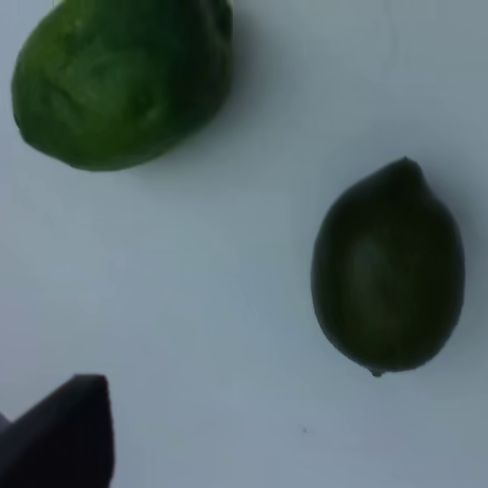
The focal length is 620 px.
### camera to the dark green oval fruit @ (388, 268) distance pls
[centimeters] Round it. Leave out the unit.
21

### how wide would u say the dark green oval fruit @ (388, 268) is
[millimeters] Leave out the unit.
62

